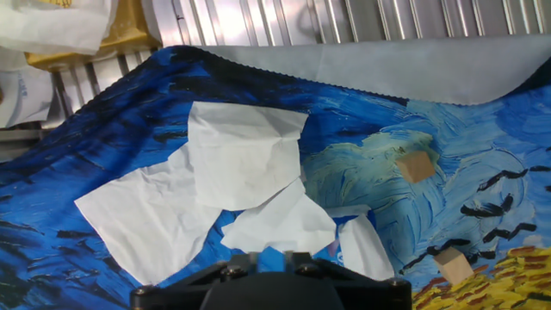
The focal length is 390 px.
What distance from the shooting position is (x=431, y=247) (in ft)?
1.619

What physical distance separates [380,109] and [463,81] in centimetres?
10.6

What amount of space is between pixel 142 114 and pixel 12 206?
7.40 inches

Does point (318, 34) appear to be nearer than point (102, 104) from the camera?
No

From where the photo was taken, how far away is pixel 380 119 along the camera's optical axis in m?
0.481

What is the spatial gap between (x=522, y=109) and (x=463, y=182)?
0.118m

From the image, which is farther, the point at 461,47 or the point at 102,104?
the point at 461,47

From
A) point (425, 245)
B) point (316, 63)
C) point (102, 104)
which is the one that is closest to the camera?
point (102, 104)

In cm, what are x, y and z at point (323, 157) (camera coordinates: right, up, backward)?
(5.6, -0.7, -47.9)

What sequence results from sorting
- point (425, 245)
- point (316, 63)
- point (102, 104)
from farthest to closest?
point (425, 245) → point (316, 63) → point (102, 104)

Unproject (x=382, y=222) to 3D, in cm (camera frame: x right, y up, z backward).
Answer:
(13.1, -9.0, -48.8)

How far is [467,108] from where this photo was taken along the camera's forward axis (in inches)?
19.14

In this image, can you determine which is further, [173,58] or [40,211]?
[40,211]

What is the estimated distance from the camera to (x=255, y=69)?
0.463 metres

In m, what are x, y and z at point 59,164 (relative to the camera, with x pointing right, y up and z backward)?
(-0.257, -0.015, -0.460)

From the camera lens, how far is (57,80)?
45.7 centimetres

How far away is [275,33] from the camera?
470 mm

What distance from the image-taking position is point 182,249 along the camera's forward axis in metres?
0.473

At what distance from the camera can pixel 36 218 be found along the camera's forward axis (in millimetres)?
464

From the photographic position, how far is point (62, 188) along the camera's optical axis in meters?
0.463

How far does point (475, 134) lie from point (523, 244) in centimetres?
15.7

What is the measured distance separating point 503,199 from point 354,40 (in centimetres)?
27.6

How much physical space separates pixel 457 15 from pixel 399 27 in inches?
2.91
